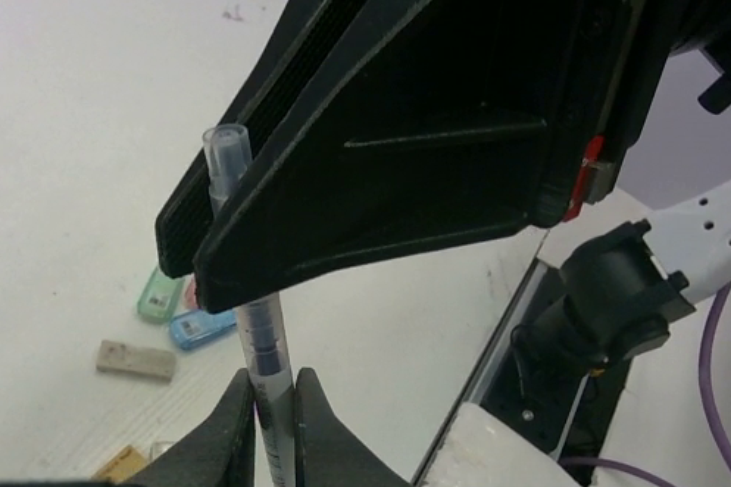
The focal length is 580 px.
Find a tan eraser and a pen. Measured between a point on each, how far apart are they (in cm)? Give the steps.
Tan eraser: pixel (115, 356), depth ≈ 41.0 cm
Pen: pixel (227, 143), depth ≈ 9.5 cm
Offset in the image plane ≈ 13.8 cm
Depth offset = 41.0 - 9.5 = 31.5 cm
Straight-line distance = sqrt(offset in the image plane^2 + depth offset^2) = sqrt(13.8^2 + 31.5^2) = 34.4 cm
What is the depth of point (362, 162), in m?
0.106
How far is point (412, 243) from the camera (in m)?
0.120
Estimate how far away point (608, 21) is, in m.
0.107
